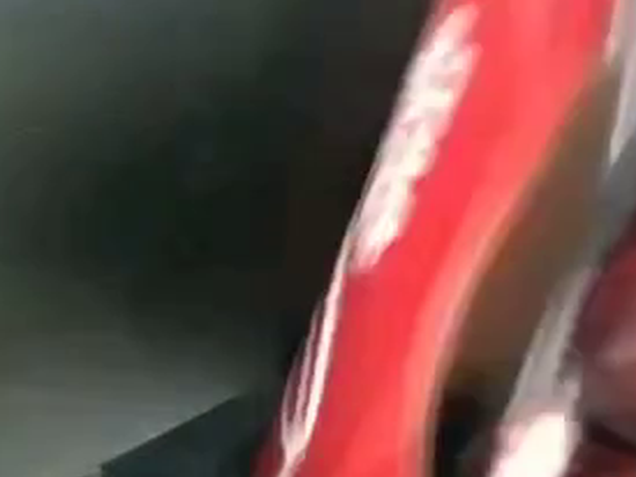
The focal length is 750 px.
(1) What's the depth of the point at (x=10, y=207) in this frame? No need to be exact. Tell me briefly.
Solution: About 0.10 metres from the camera.
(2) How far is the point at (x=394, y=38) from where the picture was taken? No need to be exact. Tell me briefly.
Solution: About 0.10 metres from the camera.
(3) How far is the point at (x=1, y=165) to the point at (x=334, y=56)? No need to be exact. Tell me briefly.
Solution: roughly 0.04 metres
